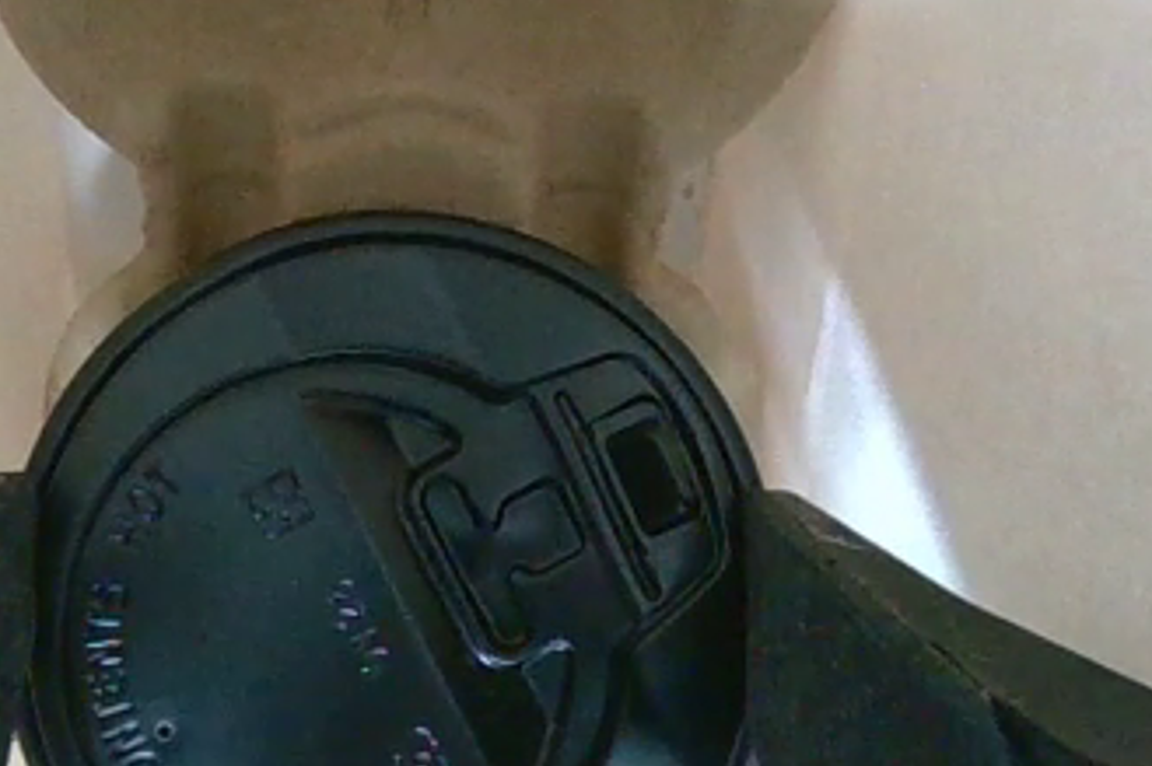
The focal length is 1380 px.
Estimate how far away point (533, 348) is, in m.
0.14
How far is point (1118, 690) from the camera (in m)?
0.09
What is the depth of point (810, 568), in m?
0.12
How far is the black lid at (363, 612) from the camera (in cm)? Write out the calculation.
Real span ≈ 6.9 cm
Edges: (41, 601), (740, 626)
Span in the image = √((740 - 41)² + (626 - 601)²) = 699 px
Distance = focal length × real span / span in the image = 1380 × 6.9 / 699 = 13.6 cm
